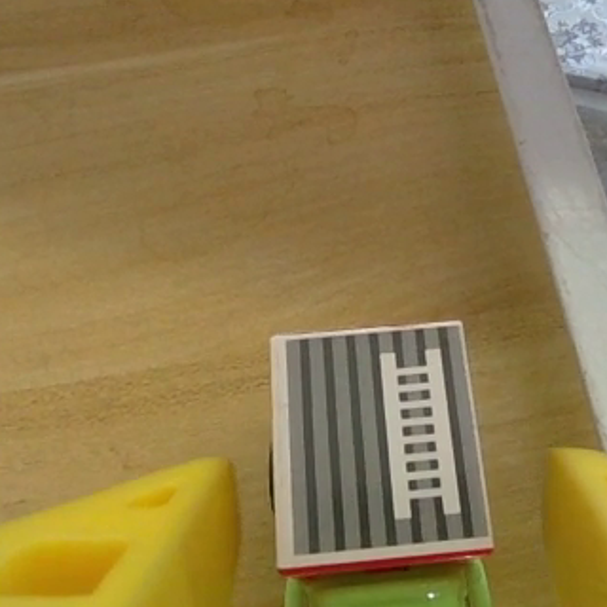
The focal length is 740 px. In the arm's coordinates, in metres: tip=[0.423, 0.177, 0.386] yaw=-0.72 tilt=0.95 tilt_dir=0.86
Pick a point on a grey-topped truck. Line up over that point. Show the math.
Grey-topped truck: at (382, 456)
Going straight down, the gripper lands at: (392, 488)
Gap right in the picture ≈ -0.001 m
Gap up in the picture ≈ 0.003 m
Picture right, in the arm's axes = (cos(yaw), sin(yaw)) = (cos(-0.72), sin(-0.72)) = (0.752, -0.659)
Picture up, in the arm's axes = (-sin(yaw), cos(yaw)) = (0.659, 0.752)
Move = gap right · picture right + gap up · picture up = -0.001 · (0.752, -0.659) + 0.003 · (0.659, 0.752) = (0.001, 0.003) m
New position = tip + move = (0.423, 0.177) + (0.001, 0.003) = (0.424, 0.180) m
Length of the move = √(0.001² + 0.003²) = 0.003 m
Lined up before the move (within 0.02 m)? 0.003 < 0.02, so yes
